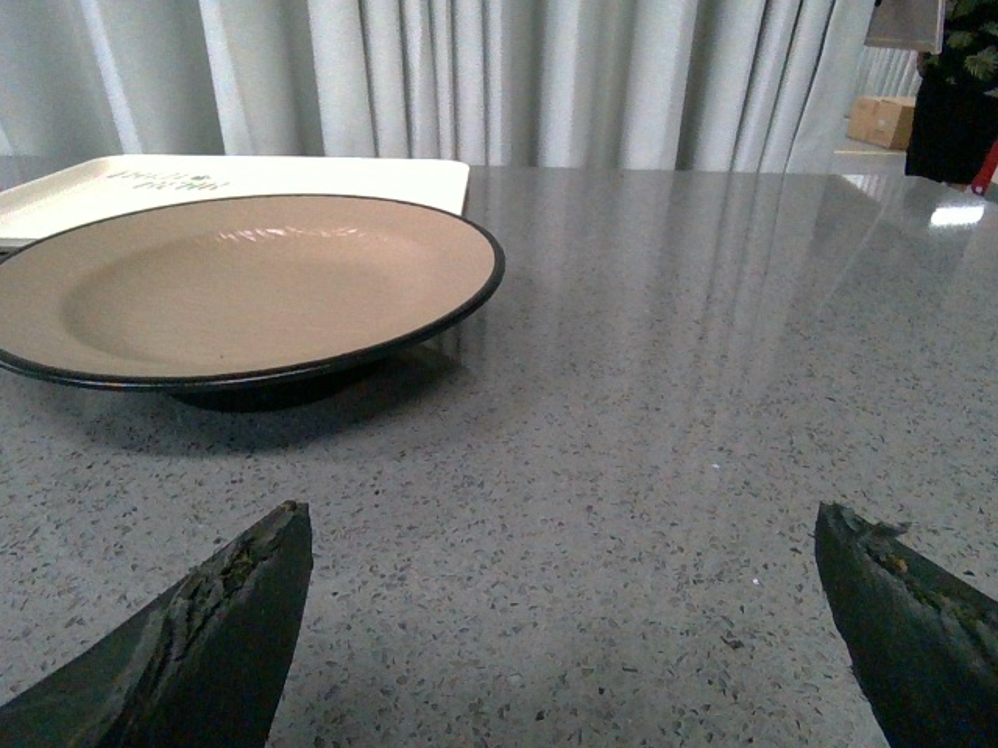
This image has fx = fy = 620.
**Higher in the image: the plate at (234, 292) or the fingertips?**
the plate at (234, 292)

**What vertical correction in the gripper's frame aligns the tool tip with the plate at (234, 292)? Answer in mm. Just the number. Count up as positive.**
-47

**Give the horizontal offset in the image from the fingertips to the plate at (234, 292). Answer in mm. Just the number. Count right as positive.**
-141

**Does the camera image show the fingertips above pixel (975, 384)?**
no

